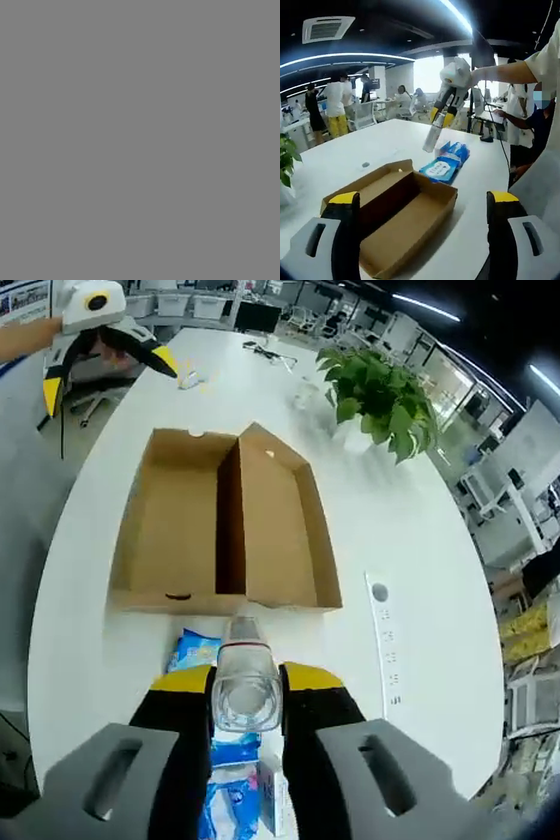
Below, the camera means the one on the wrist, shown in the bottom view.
the open shoe box located at column 221, row 517 depth: 417 millimeters
extra camera distance the white counter located at column 401, row 548 compared to the point at column 348, row 738: 500 millimeters
farther from camera (the point at column 353, row 519 vs the point at column 57, row 556): the point at column 353, row 519
